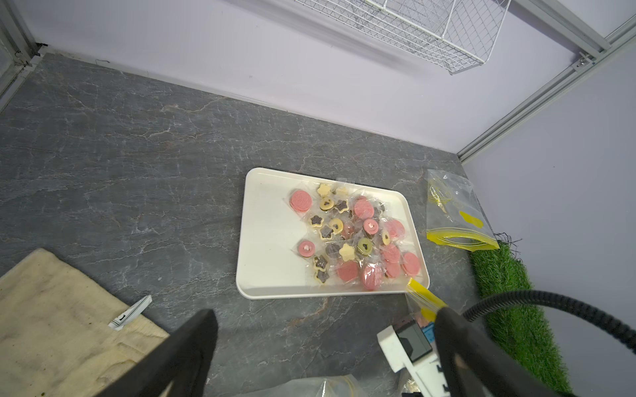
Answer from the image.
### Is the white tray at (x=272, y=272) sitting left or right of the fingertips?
Left.

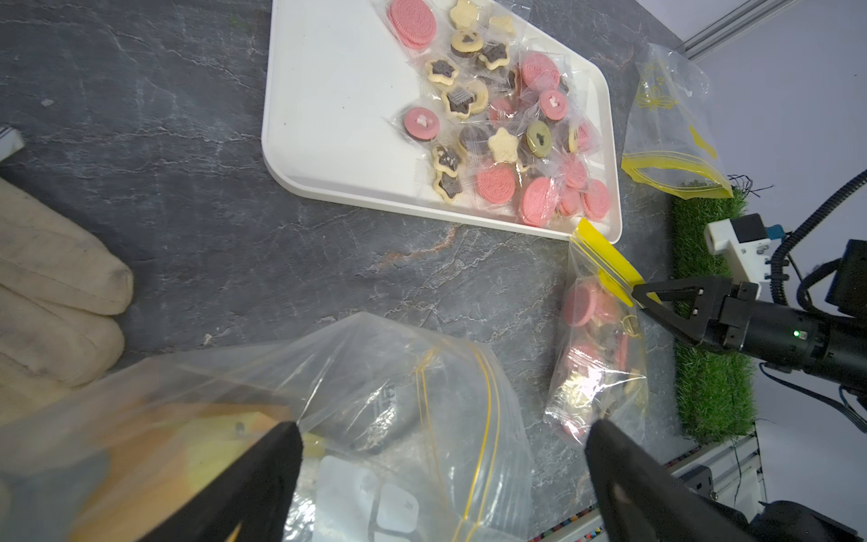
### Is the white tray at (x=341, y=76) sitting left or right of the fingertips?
Left.

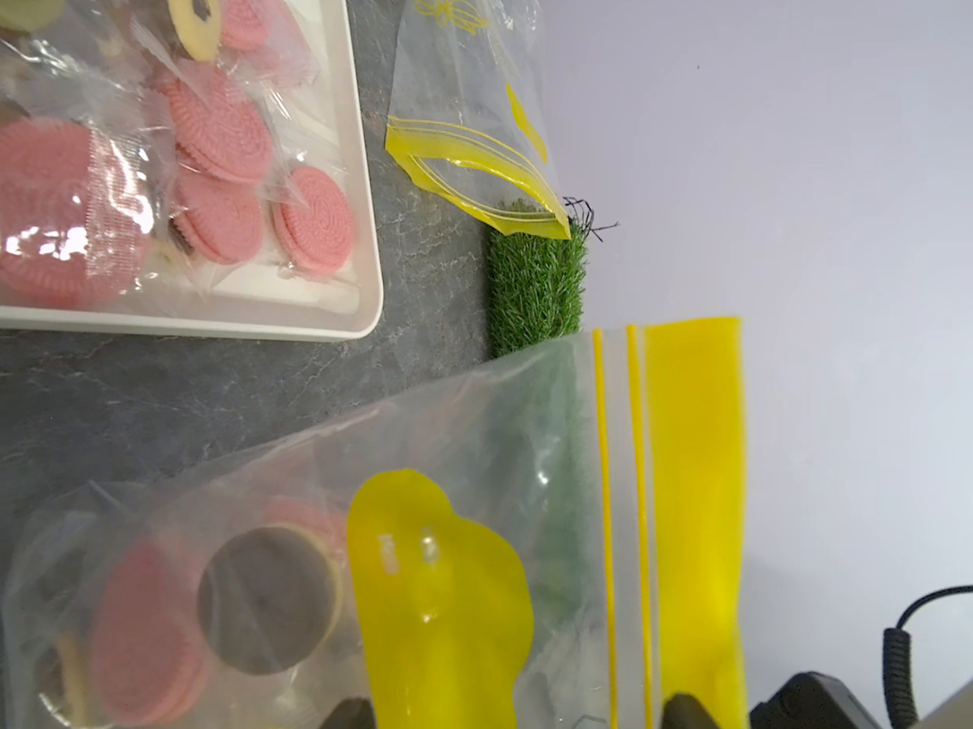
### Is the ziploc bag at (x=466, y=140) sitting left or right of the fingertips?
Left.

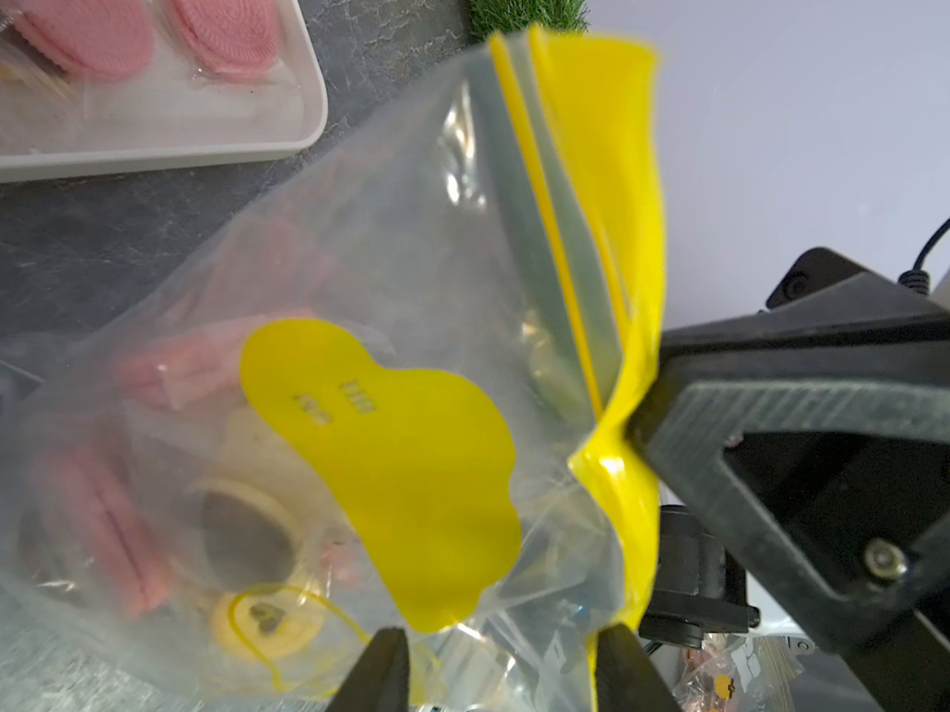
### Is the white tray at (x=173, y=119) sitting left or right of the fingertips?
Left.

